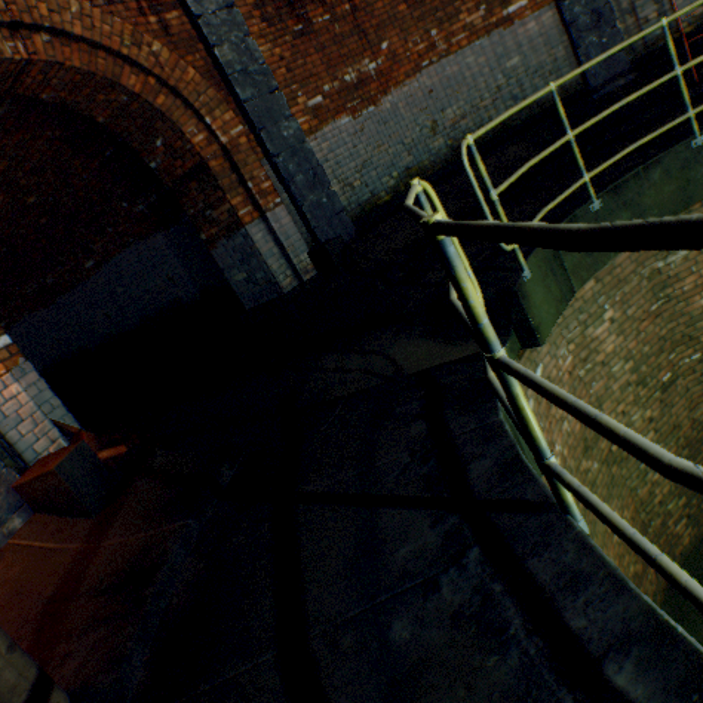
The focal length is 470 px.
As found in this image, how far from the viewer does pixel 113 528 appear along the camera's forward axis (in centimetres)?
327

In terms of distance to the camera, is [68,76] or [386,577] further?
[68,76]

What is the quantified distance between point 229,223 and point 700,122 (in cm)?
586

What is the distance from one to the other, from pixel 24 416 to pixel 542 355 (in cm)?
473

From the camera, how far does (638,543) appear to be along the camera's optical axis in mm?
1340

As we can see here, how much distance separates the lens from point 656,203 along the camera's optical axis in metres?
5.16

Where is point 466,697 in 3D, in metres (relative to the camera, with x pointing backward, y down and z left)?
(-1.49, 1.01, -0.34)

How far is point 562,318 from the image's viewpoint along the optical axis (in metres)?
5.25

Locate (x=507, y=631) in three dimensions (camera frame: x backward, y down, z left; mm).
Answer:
(-1590, 879, -495)

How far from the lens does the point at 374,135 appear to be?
24.5 ft

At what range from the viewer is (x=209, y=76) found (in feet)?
20.0

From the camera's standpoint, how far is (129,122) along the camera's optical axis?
586 centimetres

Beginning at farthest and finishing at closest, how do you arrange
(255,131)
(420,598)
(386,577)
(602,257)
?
(255,131), (602,257), (386,577), (420,598)

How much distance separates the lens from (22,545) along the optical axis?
10.5ft

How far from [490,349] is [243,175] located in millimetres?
5565

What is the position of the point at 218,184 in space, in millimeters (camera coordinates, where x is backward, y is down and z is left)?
(-6198, -2265, 1792)

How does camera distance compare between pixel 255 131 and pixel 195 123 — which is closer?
pixel 195 123

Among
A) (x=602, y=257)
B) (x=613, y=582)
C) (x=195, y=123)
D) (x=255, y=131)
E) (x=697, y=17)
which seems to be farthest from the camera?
(x=697, y=17)

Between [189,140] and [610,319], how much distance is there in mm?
5646

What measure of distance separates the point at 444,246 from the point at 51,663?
8.81 ft

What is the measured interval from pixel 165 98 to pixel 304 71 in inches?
88.5

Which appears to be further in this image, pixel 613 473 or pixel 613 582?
pixel 613 473

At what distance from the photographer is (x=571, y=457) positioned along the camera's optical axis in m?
5.23
